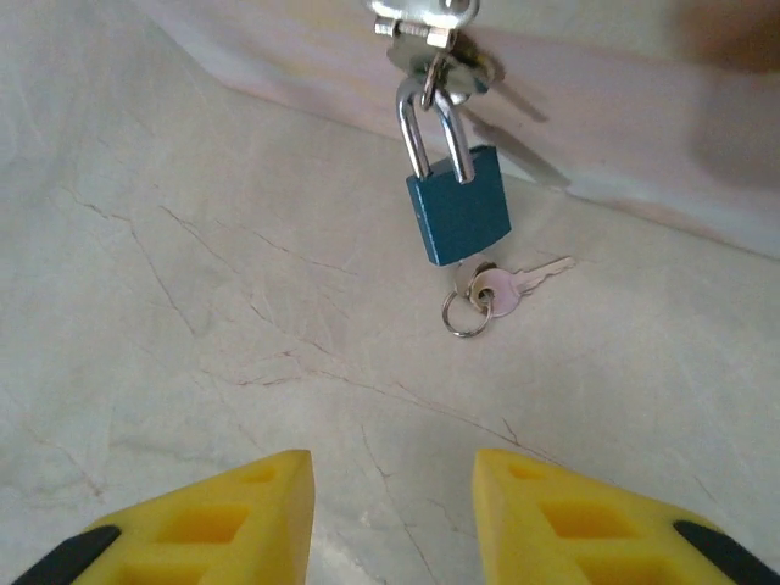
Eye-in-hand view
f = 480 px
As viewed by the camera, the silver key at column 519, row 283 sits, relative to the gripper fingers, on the right.
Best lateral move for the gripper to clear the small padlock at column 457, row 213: left.
